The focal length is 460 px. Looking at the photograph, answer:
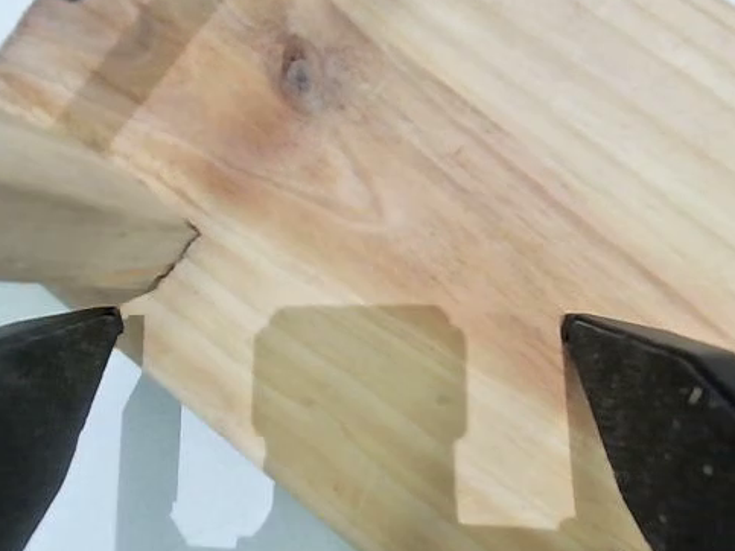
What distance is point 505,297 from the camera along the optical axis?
0.370 ft

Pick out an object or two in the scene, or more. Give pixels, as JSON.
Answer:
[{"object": "small dark knot", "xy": [299, 66]}]

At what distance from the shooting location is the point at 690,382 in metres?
0.070

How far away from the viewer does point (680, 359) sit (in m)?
0.072

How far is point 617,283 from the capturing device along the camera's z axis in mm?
114

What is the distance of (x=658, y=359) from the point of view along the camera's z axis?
2.98 inches

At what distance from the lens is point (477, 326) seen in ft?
0.371

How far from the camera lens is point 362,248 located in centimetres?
11.4
